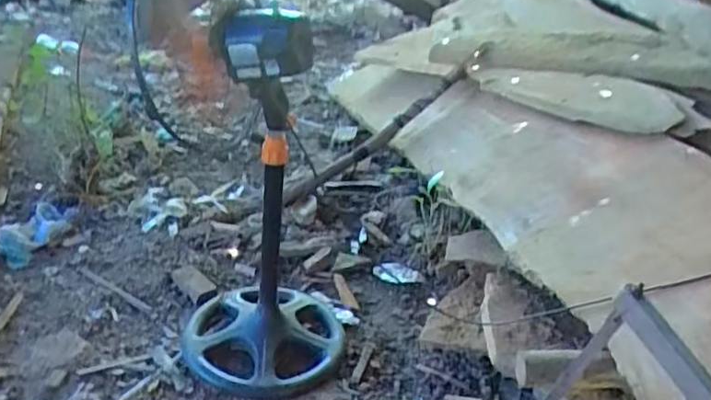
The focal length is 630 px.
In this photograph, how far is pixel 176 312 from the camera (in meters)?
1.660

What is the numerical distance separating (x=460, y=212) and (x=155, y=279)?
94.3cm

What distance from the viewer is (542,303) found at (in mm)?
1516

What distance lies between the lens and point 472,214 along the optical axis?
193.0 centimetres

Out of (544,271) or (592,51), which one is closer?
(544,271)

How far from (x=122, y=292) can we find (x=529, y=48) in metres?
1.716

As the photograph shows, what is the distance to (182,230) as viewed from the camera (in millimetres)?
1985

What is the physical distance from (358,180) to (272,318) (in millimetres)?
1114

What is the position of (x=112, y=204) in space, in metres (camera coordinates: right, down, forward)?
(-0.811, 0.016, 2.108)

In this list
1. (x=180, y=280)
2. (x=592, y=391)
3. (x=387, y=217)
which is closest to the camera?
(x=592, y=391)

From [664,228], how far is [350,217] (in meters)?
1.157

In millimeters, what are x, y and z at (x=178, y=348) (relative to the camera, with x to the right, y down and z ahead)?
(-428, 359, 1518)

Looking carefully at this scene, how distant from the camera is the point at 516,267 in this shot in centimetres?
156.0

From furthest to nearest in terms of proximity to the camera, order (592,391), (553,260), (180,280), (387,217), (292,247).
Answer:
(387,217) > (292,247) > (180,280) > (553,260) > (592,391)

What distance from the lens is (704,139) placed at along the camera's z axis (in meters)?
1.610

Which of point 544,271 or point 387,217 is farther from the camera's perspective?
point 387,217

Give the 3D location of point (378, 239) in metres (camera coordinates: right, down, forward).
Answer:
(0.076, 0.133, 2.092)

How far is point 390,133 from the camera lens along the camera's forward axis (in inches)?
92.32

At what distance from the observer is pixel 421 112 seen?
2.567m

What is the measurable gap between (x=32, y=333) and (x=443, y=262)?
110.1 cm

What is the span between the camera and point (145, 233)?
6.481 feet

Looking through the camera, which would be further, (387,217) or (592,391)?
(387,217)

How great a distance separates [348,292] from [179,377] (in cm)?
54.4
